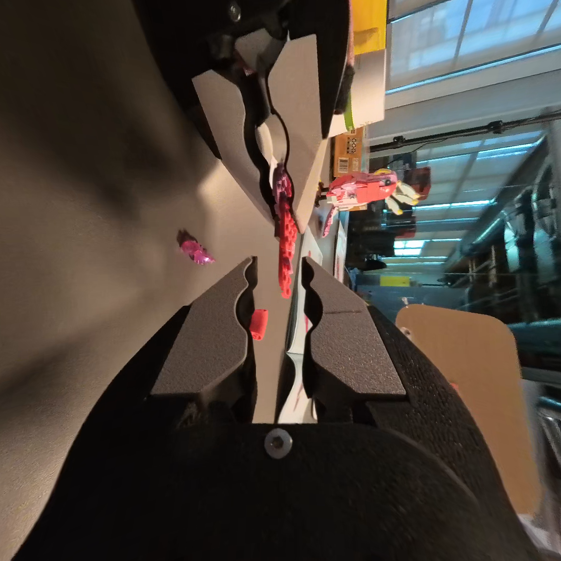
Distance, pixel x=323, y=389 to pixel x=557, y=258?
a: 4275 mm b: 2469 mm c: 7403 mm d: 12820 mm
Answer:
a
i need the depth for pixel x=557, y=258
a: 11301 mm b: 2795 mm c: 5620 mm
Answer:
b
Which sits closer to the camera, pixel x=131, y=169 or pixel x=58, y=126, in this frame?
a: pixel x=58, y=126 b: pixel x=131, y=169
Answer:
a
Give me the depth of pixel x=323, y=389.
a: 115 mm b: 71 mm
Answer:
b
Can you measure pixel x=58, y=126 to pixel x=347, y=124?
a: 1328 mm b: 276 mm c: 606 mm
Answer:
b
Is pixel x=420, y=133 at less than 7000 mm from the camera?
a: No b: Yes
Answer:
b
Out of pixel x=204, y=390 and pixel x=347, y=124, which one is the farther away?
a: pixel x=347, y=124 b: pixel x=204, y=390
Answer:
a
